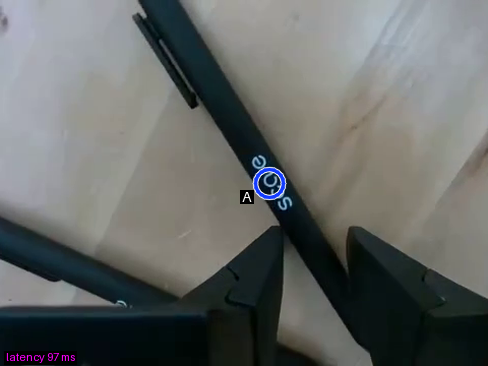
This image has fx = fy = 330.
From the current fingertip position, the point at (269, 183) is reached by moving 16mm left, 23mm up and 5mm back.
